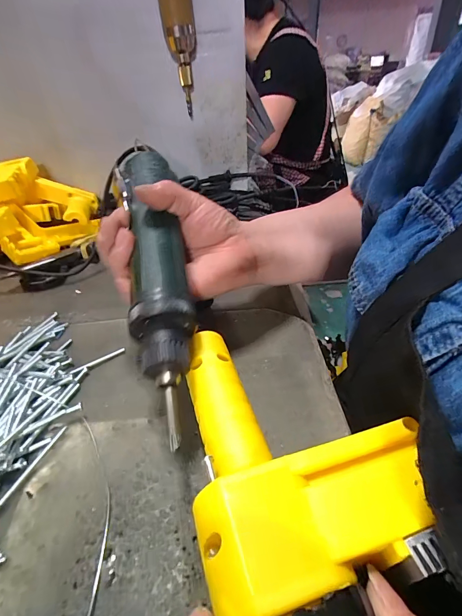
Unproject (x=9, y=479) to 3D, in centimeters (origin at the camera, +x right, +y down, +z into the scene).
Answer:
(-13.5, 10.5, 20.1)

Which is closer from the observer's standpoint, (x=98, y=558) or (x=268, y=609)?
(x=268, y=609)

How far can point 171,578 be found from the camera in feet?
0.505

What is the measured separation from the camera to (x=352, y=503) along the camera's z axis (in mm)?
138

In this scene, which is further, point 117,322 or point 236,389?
point 117,322

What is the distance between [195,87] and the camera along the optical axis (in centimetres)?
50.8

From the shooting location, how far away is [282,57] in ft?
3.435

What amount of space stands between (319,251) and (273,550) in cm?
23.4

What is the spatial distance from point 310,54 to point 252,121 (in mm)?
762

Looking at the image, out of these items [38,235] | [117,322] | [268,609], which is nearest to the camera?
[268,609]

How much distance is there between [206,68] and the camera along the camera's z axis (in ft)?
1.705

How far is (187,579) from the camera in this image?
6.06 inches

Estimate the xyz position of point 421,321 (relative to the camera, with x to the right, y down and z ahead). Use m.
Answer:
(0.090, 0.006, 0.157)

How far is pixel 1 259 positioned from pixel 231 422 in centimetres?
42.1

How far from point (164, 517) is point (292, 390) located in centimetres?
11.9

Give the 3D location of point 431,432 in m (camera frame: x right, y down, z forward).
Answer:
(0.077, 0.048, 0.127)

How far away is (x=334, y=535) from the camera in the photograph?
0.129 meters

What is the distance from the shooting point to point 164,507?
0.181m

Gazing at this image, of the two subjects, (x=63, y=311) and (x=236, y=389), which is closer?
(x=236, y=389)

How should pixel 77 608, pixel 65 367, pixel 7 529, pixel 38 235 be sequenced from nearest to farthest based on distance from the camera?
pixel 77 608 < pixel 7 529 < pixel 65 367 < pixel 38 235

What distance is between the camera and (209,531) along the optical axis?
0.137m

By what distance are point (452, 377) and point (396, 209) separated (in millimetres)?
113

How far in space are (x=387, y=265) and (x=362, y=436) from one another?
0.308 ft
